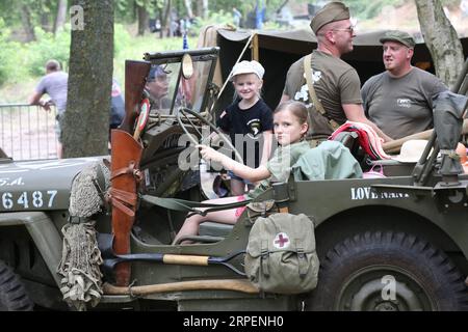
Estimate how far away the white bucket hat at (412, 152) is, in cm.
863.3
